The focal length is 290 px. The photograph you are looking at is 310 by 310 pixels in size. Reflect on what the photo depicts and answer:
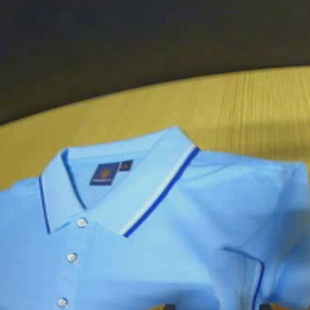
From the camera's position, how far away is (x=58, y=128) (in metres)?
0.397

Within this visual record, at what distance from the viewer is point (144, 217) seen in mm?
230

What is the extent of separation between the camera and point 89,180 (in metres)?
0.286

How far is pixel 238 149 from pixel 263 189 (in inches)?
2.20

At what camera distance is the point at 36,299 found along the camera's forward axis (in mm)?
216

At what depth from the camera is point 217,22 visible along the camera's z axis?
0.263 meters

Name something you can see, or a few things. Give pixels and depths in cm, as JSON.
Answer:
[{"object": "folded sleeve", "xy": [241, 307], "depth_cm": 14.4}, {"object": "blue shirt", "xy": [135, 251], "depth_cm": 21.3}]

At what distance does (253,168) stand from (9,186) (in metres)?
0.315

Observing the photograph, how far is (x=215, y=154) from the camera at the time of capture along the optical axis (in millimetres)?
248

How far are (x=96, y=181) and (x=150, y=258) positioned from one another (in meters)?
0.110

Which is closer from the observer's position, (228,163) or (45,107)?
(228,163)

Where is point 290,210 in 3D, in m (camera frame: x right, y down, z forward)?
(0.097, 0.043, 0.186)

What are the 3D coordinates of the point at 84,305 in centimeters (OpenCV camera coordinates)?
(-6.4, 13.2, 19.6)

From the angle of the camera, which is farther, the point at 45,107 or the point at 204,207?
the point at 45,107

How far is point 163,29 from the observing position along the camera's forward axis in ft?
0.925

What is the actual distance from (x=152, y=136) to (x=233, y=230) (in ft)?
0.464

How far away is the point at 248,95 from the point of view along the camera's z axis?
297mm

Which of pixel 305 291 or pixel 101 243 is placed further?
pixel 101 243
